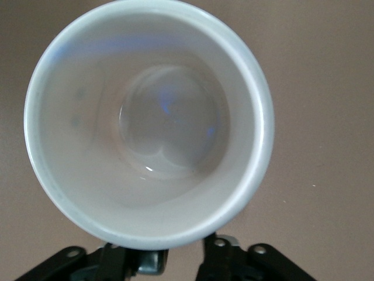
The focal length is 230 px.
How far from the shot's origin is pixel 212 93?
16.6 cm

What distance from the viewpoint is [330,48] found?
0.533 feet

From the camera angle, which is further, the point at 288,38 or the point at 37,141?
the point at 288,38

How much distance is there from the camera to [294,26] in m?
0.161

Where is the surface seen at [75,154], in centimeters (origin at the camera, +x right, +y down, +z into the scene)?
(-5.3, 0.6, 10.6)

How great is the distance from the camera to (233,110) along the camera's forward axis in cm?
13.7

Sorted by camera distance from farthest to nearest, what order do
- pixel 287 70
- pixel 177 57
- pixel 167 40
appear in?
pixel 287 70 → pixel 177 57 → pixel 167 40

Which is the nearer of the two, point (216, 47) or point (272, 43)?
point (216, 47)

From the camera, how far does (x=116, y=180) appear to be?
0.125 metres

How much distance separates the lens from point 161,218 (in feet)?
0.333

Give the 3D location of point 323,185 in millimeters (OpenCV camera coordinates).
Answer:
(104, 34, 173)

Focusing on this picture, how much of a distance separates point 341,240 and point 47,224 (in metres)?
0.235

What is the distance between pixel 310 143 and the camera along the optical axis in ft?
0.557

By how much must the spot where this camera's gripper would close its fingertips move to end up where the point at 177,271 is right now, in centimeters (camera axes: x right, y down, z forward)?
(0.2, 4.6, 1.8)

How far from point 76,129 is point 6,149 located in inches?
4.13

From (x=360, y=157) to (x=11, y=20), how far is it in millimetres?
278

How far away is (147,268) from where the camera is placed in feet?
0.361

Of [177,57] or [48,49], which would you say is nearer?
[48,49]

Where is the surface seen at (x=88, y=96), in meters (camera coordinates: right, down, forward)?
(-0.054, -0.024, 0.120)

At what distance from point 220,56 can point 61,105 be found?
0.235ft

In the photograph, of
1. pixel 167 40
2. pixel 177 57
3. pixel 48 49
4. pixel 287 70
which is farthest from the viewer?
pixel 287 70

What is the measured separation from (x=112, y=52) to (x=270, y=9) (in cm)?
12.0

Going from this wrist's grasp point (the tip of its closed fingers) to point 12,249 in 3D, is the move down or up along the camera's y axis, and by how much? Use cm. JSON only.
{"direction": "down", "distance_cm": 2.8}

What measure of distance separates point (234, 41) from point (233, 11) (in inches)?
3.83

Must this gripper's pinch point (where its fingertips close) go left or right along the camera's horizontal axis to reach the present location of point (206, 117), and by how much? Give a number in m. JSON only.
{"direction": "right", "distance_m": 0.024}

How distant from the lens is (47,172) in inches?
3.34

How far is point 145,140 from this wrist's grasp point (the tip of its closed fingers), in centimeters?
6.4
